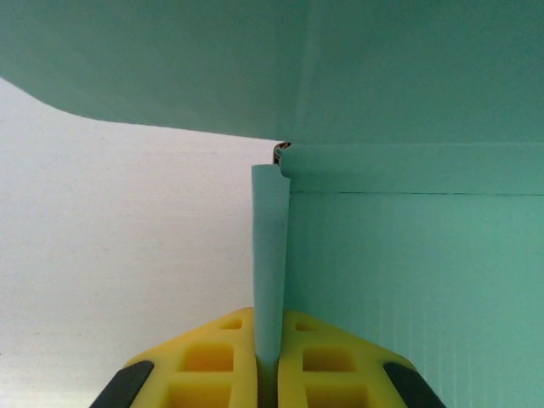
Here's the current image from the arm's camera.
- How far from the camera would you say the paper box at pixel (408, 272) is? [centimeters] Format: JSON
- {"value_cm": 10.2}
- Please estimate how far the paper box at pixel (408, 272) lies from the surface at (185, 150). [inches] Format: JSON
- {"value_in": 3.2}
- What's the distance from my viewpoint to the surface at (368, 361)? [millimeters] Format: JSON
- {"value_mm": 64}
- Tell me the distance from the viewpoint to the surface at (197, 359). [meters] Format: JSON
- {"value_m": 0.070}
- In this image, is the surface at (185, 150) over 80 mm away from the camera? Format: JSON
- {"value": true}
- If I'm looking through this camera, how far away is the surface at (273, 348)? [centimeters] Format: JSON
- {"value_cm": 7.0}
